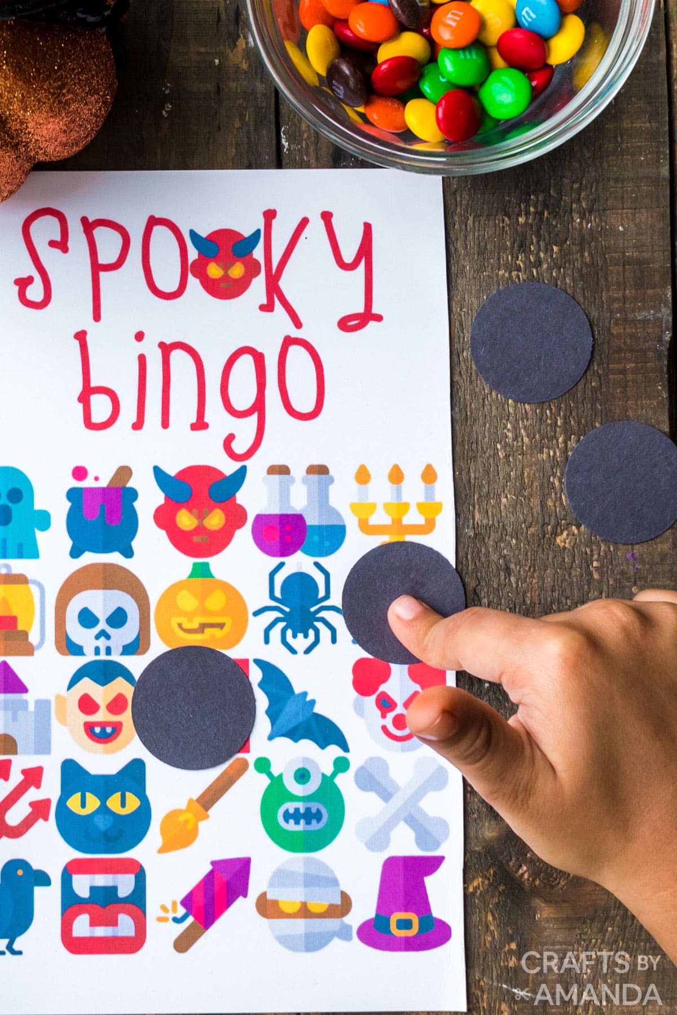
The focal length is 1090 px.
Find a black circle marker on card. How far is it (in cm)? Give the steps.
Location: (394, 583)
Edge pixels: (350, 632), (442, 555)
Size in pixels = √((442 − 350)² + (632 − 555)²) = 120 px
Actual size ≈ 3.4 cm
Distance from the camera = focal length × actual size ÷ size in pixels = 1090 × 3.4 ÷ 120 = 30.9 cm
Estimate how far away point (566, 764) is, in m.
0.265
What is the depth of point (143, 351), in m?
0.310
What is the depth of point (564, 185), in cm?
31.0
